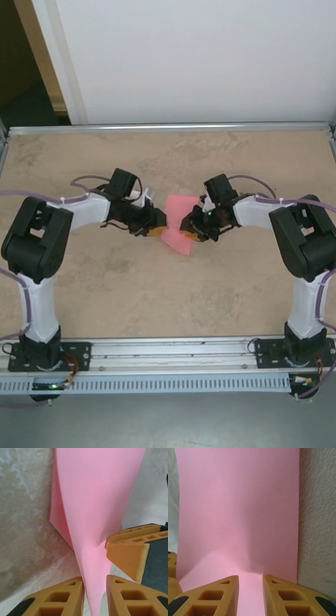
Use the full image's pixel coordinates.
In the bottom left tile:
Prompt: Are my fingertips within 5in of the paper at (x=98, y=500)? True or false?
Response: True

